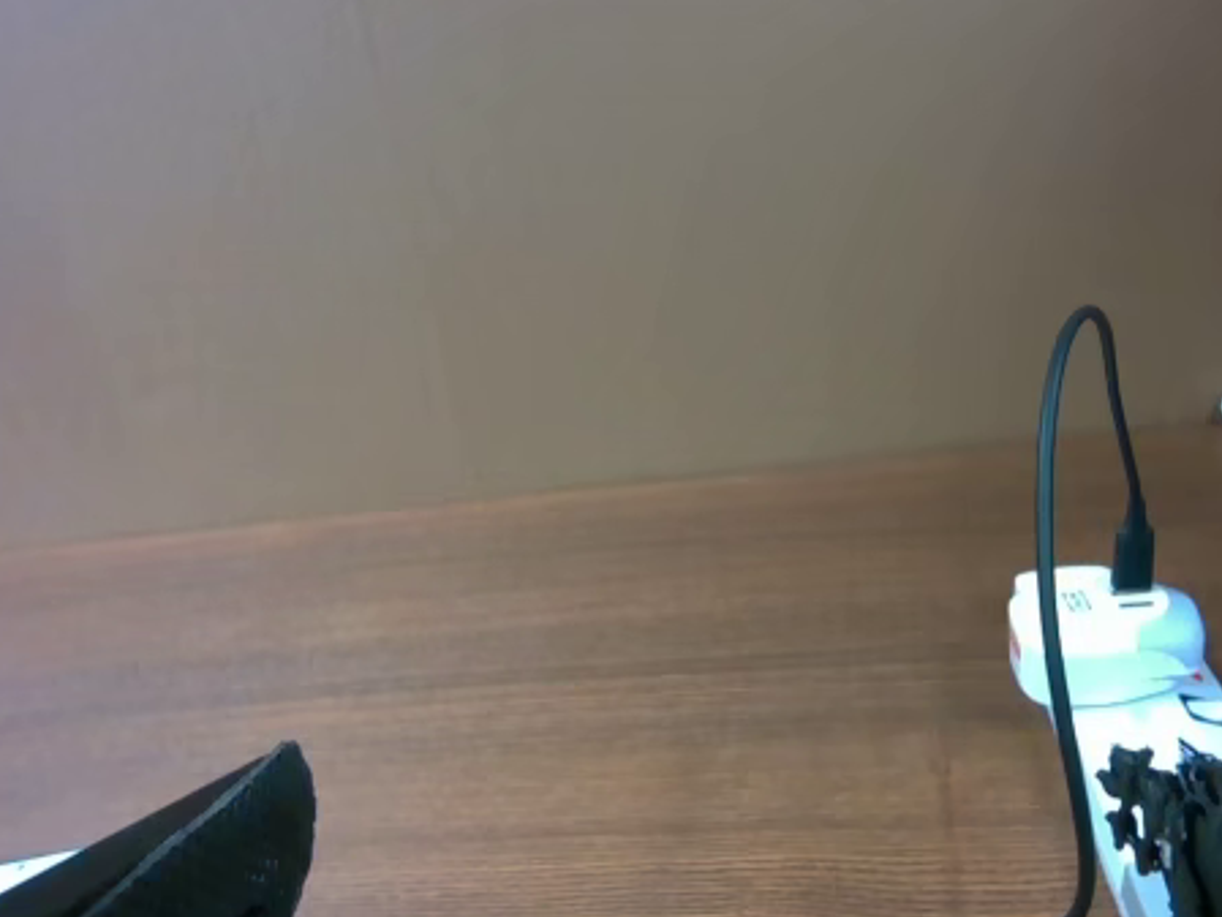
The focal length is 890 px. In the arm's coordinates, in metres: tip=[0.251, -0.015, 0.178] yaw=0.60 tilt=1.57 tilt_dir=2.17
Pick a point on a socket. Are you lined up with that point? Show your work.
Socket: at (1117, 657)
Where the gripper would land if lowered vertically: below the picture
Error right in the picture: about 0.121 m
Error up in the picture: about 0.197 m
Picture right, in the arm's axes = (cos(yaw), sin(yaw)) = (cos(0.60), sin(0.60)) = (0.825, 0.565)
Picture up, in the arm's axes = (-sin(yaw), cos(yaw)) = (-0.565, 0.825)
Move = error right * picture right + error up * picture up = 0.121 * (0.825, 0.565) + 0.197 * (-0.565, 0.825) = (-0.011, 0.231) m
Goal = tip + move = (0.251, -0.015) + (-0.011, 0.231) = (0.240, 0.216) m
Length of the move = sqrt((-0.011)^2 + 0.231^2) = 0.231 m
Lined up (within 0.02 m)? 0.231 >= 0.02, so no
